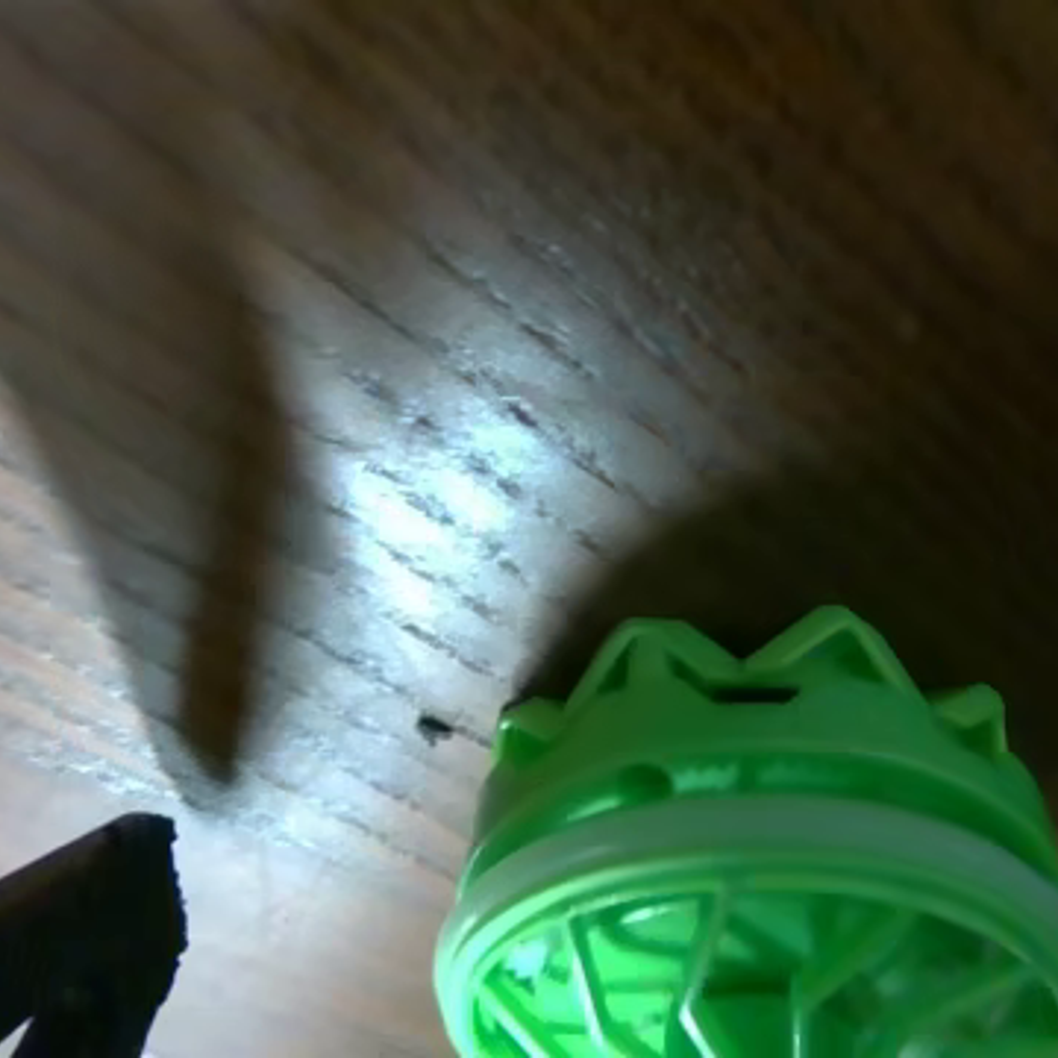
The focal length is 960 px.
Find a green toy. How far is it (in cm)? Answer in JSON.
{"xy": [762, 883], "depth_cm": 6.1}
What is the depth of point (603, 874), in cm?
6.3
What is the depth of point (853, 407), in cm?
6.6
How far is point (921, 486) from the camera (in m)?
0.070
